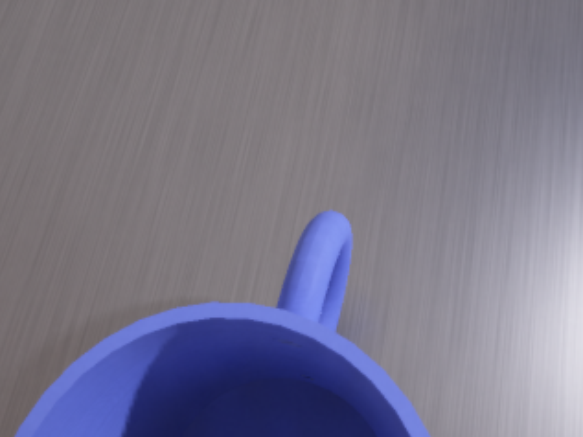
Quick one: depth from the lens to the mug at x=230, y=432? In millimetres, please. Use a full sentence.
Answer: The camera is separated from the mug at x=230, y=432 by 224 millimeters.
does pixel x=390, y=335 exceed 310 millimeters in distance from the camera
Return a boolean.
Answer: false
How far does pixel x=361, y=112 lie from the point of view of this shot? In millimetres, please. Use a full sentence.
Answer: Pixel x=361, y=112 lies at roughly 265 millimeters from the camera.
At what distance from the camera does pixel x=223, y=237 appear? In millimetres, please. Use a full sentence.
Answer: Along the camera's viewing axis, pixel x=223, y=237 is 252 millimeters out.
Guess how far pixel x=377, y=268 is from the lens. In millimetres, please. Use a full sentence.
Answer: The camera is separated from pixel x=377, y=268 by 243 millimeters.
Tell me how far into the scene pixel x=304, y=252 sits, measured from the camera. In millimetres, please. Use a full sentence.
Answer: The z-distance from the camera to pixel x=304, y=252 is 145 millimeters.
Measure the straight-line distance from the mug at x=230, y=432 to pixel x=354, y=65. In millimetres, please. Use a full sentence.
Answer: Pixel x=354, y=65 lies at a distance from the mug at x=230, y=432 of about 153 millimeters.
